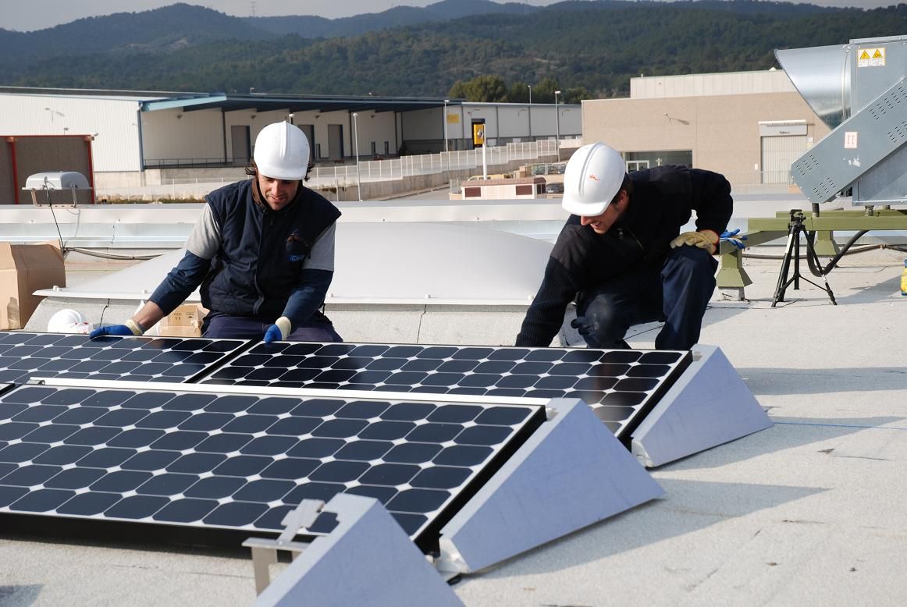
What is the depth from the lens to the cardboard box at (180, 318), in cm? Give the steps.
Edge pixels: (159, 321), (203, 321)
Real span across the line of sight ≈ 33.6 cm
Apparent span = 203 - 159 = 44 px
Focal length ≈ 1070 px
Distance = focal length * real span / apparent span = 1070 * 33.6 / 44 = 817.1 cm
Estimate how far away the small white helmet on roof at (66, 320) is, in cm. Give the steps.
Edge pixels: (46, 327), (90, 328)
Real span across the line of sight ≈ 33.6 cm
Apparent span = sqrt((90 - 46)^2 + (328 - 327)^2) = 44 px
Distance = focal length * real span / apparent span = 1070 * 33.6 / 44 = 817.1 cm
